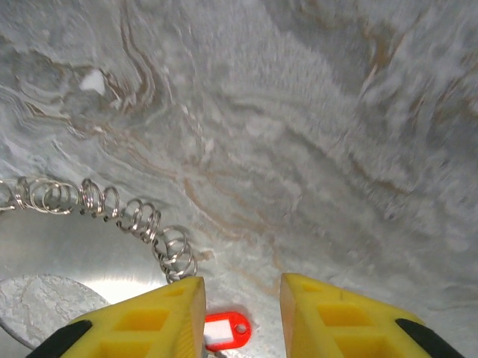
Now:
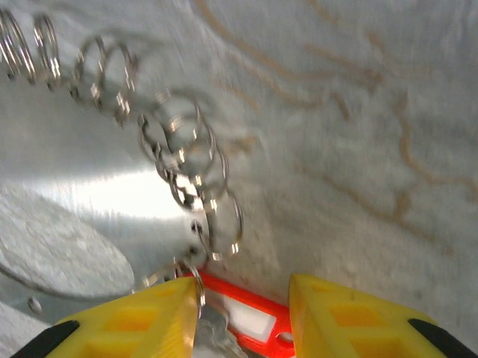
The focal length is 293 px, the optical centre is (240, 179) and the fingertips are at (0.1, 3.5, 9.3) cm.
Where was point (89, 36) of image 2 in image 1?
[132, 198]
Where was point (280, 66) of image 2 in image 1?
[223, 221]
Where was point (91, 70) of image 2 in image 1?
[129, 213]
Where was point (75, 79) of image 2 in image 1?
[120, 217]
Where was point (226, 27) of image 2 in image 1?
[200, 203]
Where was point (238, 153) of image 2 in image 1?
[202, 259]
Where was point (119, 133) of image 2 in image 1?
[141, 246]
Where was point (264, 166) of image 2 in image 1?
[214, 266]
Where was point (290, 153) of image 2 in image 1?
[227, 260]
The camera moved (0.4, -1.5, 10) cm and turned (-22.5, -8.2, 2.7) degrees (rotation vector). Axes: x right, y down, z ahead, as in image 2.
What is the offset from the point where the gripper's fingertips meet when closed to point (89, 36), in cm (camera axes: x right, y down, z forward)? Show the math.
Same point in image 1: (132, 198)
Lens distortion: small
With the camera's turn undone = (132, 198) rotated by (22.5, 8.2, -2.7) degrees = (172, 85)
Parallax in x = 172 − 89 = 83 px
Pixels from centre = 172 − 240 = -68 px
Depth = (focal length × move right − pixels from centre × move ahead) ÷ parallax = (293 × 0.4 − (-68) × 10) ÷ 83 = (117.2 − (-680)) ÷ 83 = 797.2 ÷ 83 = 9.6 cm
Right of the camera = (x − centre x) × depth ÷ focal length = (89 − 240) × 9.6 ÷ 293 = -4.9 cm
Down from the camera = (y − centre y) × depth ÷ focal length = (36 − 179) × 9.6 ÷ 293 = -4.7 cm
Offset = (right, down, depth) − fingertips = (-4.9, -4.7, 9.6) − (0.1, 3.5, 9.3) = (-5.0, -8.2, 0.3) cm
Between the fingers? no
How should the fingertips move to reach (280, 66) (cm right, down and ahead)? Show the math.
Same point in image 1: (223, 221)
Lens distortion: small
With the camera's turn undone = (223, 221) rotated by (22.5, 8.2, -2.7) degrees = (265, 104)
Parallax in y = 104 − 66 = 38 px
Pixels from centre = 104 − 179 = -75 px
Depth = (focal length × move down − pixels from centre × move ahead) ÷ parallax = (293 × (-1.5) − (-75) × 10) ÷ 38 = (-439.5 − (-750)) ÷ 38 = 310.5 ÷ 38 = 8.2 cm
Right of the camera = (x − centre x) × depth ÷ focal length = (280 − 240) × 8.2 ÷ 293 = 1.1 cm
Down from the camera = (y − centre y) × depth ÷ focal length = (66 − 179) × 8.2 ÷ 293 = -3.2 cm
Offset = (right, down, depth) − fingertips = (1.1, -3.2, 8.2) − (0.1, 3.5, 9.3) = (1.0, -6.7, -1.1) cm
Between the fingers? no
